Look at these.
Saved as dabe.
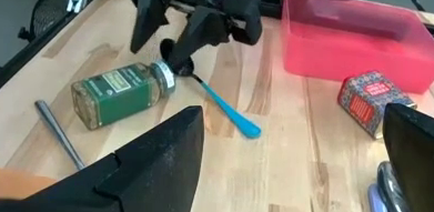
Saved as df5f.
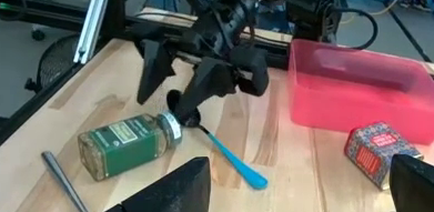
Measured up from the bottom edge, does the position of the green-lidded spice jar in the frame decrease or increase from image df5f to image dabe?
increase
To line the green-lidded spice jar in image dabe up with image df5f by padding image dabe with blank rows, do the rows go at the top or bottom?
top
